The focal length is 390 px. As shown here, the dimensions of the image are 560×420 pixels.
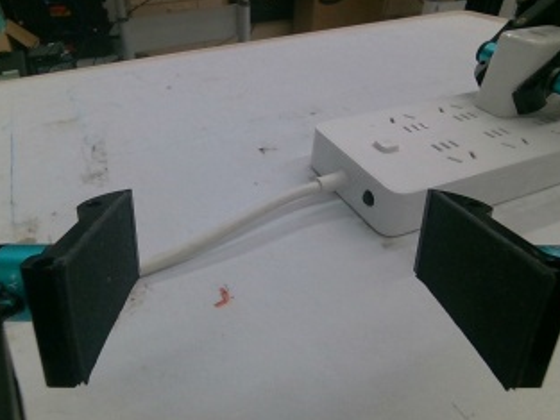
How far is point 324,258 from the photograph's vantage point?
20.4cm

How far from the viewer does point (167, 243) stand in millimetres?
208

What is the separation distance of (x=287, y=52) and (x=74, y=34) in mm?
2389

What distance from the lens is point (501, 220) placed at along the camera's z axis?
23.5cm

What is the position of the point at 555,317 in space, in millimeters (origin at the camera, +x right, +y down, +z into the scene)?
(47, 18, 70)

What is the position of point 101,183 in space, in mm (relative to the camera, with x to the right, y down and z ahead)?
(-120, -18, 250)

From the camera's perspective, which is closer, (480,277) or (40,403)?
(480,277)

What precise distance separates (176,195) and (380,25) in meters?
0.469

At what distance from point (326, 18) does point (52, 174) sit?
261.1 cm

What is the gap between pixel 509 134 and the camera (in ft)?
0.837

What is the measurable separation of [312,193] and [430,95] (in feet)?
0.709

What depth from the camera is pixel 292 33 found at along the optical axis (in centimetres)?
273.5

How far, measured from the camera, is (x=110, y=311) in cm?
8.3

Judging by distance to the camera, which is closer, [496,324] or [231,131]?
[496,324]

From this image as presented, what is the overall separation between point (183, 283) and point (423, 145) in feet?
0.525

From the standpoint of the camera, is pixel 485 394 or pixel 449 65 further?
pixel 449 65

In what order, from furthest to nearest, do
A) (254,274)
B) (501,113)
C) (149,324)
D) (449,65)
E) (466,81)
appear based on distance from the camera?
(449,65), (466,81), (501,113), (254,274), (149,324)

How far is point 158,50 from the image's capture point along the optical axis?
5.953 feet

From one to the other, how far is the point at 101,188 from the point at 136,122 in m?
0.094

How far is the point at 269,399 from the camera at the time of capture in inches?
5.75

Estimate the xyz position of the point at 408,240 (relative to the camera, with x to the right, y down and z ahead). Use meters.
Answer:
(0.069, 0.017, 0.219)

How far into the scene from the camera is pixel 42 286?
0.064 meters

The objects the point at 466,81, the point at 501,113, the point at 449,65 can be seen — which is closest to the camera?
the point at 501,113
